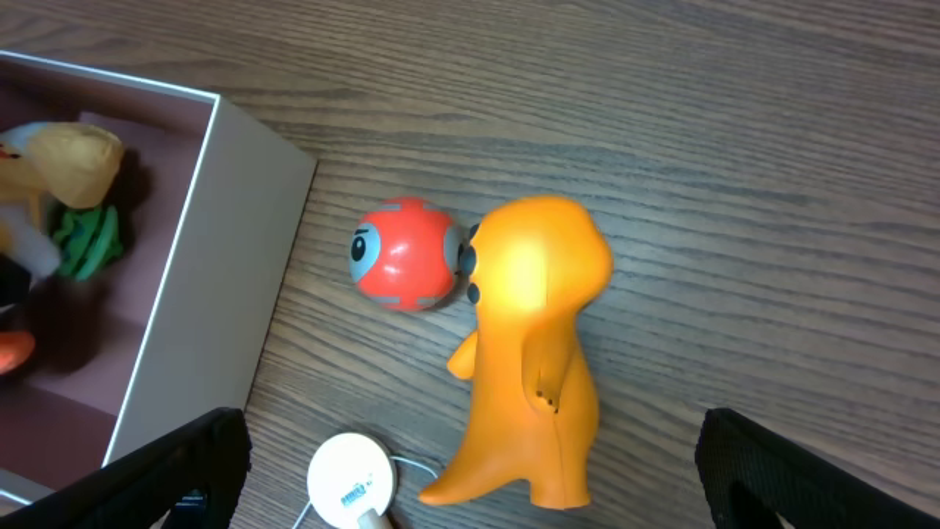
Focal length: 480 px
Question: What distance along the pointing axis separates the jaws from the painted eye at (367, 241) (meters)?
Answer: 0.139 m

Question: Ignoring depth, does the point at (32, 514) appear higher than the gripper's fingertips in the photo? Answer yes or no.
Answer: No

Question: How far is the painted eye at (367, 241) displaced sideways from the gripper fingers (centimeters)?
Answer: Left by 4.7 cm

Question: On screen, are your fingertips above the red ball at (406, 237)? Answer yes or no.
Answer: No

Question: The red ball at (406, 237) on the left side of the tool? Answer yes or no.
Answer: Yes

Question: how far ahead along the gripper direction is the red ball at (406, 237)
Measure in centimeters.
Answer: 13.8 cm

